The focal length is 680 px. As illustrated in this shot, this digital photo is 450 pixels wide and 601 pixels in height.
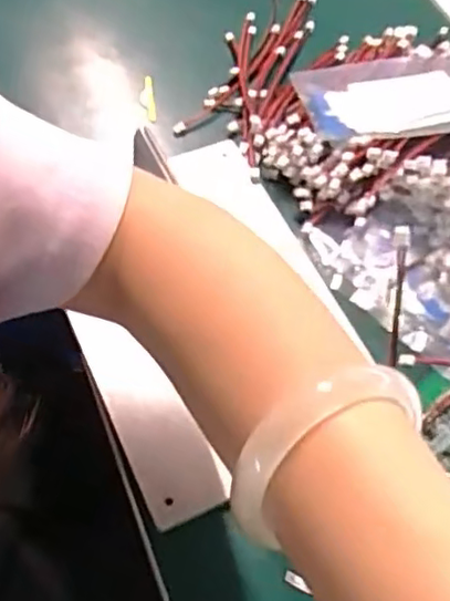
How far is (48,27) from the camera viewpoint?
0.510 meters

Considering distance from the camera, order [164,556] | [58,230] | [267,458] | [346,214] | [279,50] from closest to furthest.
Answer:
[267,458]
[58,230]
[164,556]
[346,214]
[279,50]

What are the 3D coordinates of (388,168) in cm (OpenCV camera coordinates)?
(9.4, -7.6, 40.1)

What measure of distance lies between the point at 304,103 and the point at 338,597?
335mm

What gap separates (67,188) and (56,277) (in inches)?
1.21

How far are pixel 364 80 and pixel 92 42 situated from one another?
0.209m

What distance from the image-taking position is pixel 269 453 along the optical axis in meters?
0.187

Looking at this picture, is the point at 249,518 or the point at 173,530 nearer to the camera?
the point at 249,518

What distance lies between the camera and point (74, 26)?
0.512 m

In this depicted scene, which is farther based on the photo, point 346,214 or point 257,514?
point 346,214

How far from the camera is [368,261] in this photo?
40.6 cm

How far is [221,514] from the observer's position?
33.6cm

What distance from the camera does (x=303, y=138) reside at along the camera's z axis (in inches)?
16.51

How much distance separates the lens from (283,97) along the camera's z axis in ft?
1.490

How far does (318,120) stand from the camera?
1.369 ft

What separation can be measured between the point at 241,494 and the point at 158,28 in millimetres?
412

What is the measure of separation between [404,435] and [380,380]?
0.056ft

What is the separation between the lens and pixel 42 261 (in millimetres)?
226

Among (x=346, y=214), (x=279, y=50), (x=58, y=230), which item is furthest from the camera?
(x=279, y=50)

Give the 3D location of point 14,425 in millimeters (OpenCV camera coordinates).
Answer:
(-123, 73, 395)

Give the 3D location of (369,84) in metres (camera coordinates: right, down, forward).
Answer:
(0.094, -0.141, 0.451)

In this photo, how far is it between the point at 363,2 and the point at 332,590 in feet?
1.878

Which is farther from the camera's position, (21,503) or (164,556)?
(21,503)
